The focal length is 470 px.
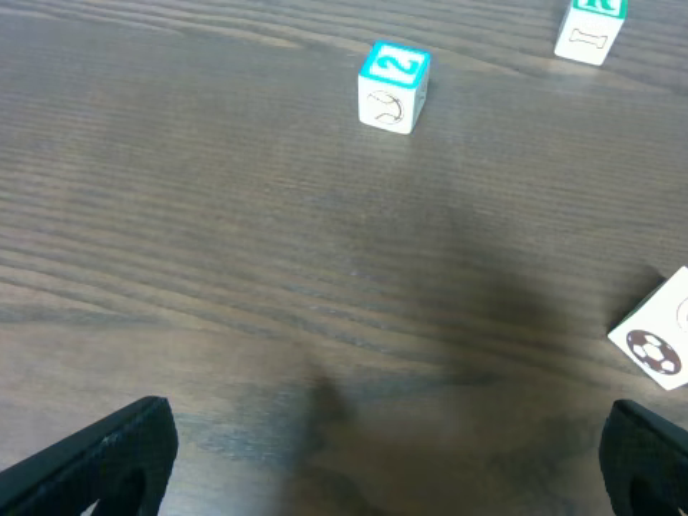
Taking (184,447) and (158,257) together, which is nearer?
(184,447)

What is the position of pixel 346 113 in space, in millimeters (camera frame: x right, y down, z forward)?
(2, -78, 254)

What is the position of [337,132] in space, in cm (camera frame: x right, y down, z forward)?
(-0.3, -6.6, 24.7)

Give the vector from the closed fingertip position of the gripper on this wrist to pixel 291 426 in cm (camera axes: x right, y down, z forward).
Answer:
(-2.7, 2.9, 8.2)

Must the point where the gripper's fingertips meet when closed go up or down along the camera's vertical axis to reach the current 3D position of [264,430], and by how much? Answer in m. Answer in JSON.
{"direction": "down", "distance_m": 0.031}

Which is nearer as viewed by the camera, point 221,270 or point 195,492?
point 195,492

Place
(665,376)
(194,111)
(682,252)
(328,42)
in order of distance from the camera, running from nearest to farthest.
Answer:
(665,376) < (682,252) < (194,111) < (328,42)

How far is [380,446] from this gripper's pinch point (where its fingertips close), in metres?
0.084

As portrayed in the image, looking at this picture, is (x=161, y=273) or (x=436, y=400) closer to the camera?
(x=436, y=400)

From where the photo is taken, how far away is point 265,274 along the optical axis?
20.8 centimetres

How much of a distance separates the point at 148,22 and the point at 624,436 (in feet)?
1.087

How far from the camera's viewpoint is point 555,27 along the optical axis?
11.17 inches

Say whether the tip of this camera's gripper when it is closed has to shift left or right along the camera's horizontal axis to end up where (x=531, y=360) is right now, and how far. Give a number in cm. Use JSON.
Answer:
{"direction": "right", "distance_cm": 6.8}

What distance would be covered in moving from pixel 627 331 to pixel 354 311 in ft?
0.356

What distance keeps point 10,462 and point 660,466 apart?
205 millimetres

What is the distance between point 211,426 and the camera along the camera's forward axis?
0.178 metres

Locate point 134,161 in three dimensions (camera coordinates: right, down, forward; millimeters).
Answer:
(-105, -49, 244)

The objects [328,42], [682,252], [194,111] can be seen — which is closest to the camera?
[682,252]

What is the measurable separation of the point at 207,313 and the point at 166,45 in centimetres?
18.1

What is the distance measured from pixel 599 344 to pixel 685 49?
21.7cm

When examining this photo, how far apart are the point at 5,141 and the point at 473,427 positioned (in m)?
0.269

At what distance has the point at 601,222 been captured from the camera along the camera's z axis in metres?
0.212

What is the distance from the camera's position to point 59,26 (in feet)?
0.985

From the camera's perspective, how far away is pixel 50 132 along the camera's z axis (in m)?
0.256

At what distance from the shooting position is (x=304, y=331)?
7.65 inches

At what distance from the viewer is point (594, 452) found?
0.539ft

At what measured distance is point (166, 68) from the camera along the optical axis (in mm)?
278
